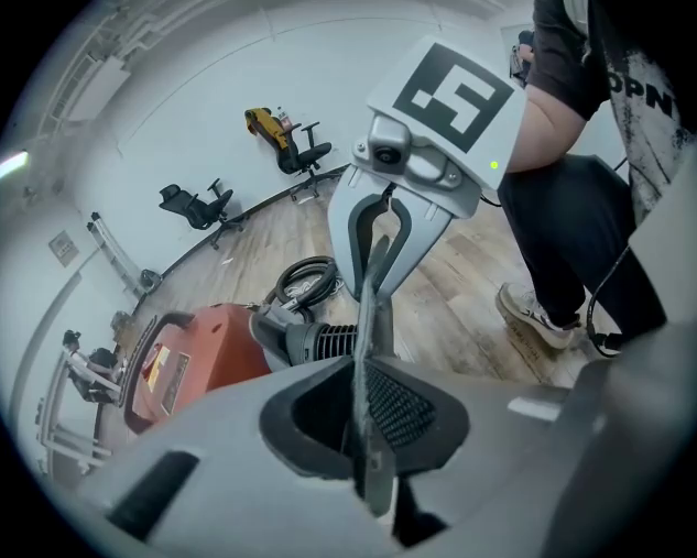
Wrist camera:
Query: The spot at (305,245) vs the spot at (279,156): is the first one farther from the camera?
Result: No.
Query: Does the spot at (280,155) or the spot at (233,285) sit farther from the camera?
Result: The spot at (280,155).
Query: For this image, determine the depth of the spot at (312,197). Round it.
Result: ~1.7 m.
Query: Where along the depth axis is the spot at (345,152), counting from the camera? Round it.
Result: ~2.0 m.
Query: What is the distance between the camera and the spot at (416,326)? Round it.
Result: ~0.5 m.
